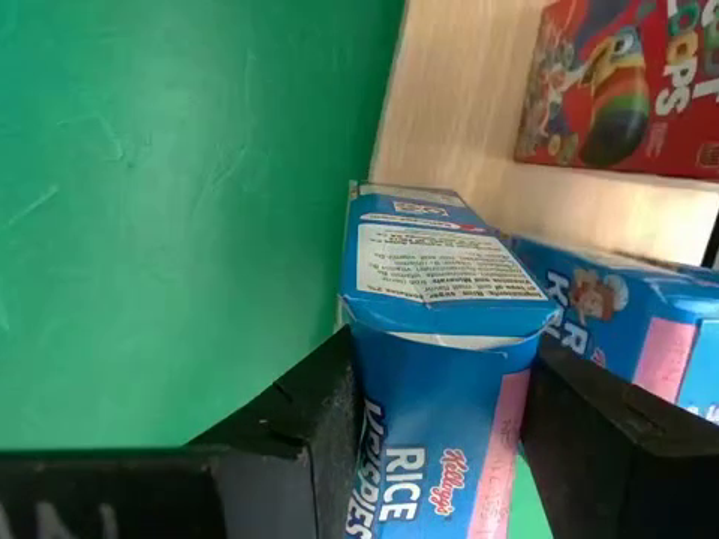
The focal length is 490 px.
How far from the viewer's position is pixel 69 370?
264mm

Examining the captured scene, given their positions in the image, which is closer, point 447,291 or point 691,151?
point 447,291

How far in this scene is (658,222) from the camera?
24.7cm

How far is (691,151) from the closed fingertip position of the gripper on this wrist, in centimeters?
9.0

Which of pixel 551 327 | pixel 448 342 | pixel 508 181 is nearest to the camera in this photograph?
pixel 448 342

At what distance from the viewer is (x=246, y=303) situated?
26.9cm

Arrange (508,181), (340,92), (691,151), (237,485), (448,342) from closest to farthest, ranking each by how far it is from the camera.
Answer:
(237,485)
(448,342)
(691,151)
(508,181)
(340,92)

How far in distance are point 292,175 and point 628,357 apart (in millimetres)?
185

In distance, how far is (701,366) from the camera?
0.116 metres

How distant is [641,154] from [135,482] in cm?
16.0

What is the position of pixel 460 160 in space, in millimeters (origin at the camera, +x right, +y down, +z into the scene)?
(47, -51, 224)

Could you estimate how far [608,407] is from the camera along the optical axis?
0.212 ft

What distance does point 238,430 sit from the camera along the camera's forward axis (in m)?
0.063

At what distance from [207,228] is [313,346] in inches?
3.40

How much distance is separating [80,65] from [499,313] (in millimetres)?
235

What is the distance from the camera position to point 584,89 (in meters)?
0.176

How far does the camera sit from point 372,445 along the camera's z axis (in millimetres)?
85

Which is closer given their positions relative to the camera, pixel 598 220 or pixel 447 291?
pixel 447 291

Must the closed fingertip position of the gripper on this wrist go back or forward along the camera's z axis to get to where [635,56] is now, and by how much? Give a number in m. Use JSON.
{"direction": "forward", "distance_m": 0.044}

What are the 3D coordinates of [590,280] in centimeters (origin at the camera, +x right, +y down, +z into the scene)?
(6.9, 0.3, 14.0)

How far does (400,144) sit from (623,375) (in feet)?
0.452

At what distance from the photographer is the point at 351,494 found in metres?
0.089

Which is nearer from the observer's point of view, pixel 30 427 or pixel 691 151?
pixel 691 151

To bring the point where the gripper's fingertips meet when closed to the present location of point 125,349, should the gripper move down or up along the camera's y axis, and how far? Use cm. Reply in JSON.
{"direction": "down", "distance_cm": 2.4}

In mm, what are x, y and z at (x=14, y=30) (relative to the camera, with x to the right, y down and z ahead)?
(-151, -105, 225)

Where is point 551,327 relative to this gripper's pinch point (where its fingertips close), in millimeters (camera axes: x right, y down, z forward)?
(43, 1, 48)
